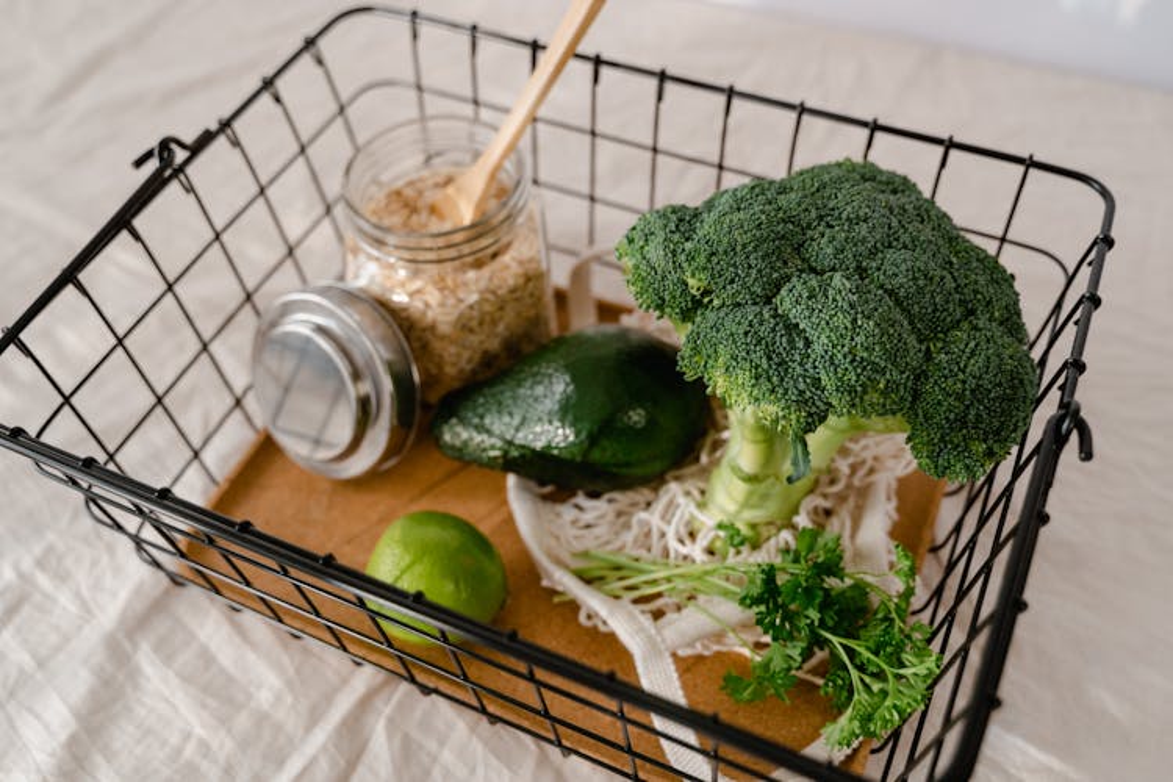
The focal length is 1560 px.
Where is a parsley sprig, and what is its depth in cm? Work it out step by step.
Position in the image: (806, 626)
Endpoints: (584, 554), (934, 676)
Size in the image = sqrt((934 - 584)^2 + (676 - 554)^2) = 371 px
True size: about 14.2 cm
Distance from the camera = focal length * true size / size in the image = 1560 * 14.2 / 371 = 59.7 cm
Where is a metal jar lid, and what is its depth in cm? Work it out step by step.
Position in the image: (335, 380)
Endpoints: (301, 291), (371, 471)
Size in the image = sqrt((371 - 301)^2 + (471 - 291)^2) = 193 px
True size: about 8.4 cm
Distance from the camera = focal length * true size / size in the image = 1560 * 8.4 / 193 = 67.9 cm
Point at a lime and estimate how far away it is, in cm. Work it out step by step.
Position in the image: (438, 568)
Endpoints: (376, 546), (505, 591)
Size in the image = sqrt((505 - 376)^2 + (591 - 546)^2) = 137 px
True size: about 5.5 cm
Distance from the camera = focal length * true size / size in the image = 1560 * 5.5 / 137 = 62.6 cm
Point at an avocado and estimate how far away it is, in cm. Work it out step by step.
Position in the image: (579, 413)
Endpoints: (432, 429), (704, 398)
Size in the image = sqrt((704 - 432)^2 + (429 - 398)^2) = 274 px
True size: about 11.7 cm
Distance from the camera = focal length * true size / size in the image = 1560 * 11.7 / 274 = 66.6 cm
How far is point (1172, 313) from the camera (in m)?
0.774
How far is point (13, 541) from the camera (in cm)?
70.8
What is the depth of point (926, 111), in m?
0.878
